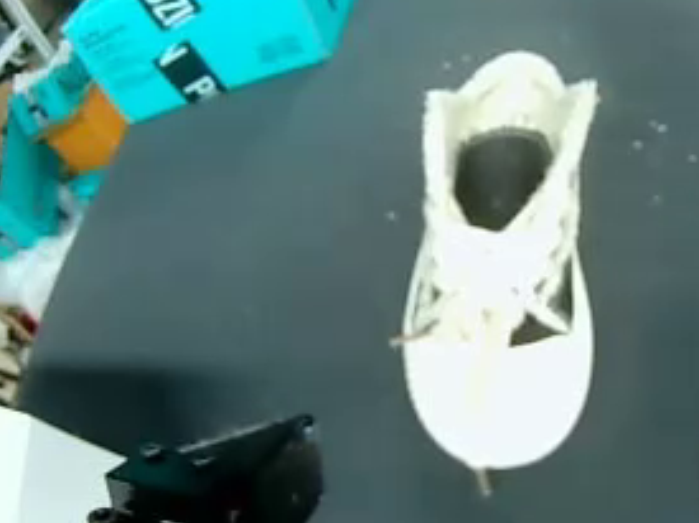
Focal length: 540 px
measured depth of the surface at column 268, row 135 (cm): 48.5
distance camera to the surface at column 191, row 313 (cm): 40.5
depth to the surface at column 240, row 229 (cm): 43.0
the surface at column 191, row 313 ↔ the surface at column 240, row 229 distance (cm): 7.7
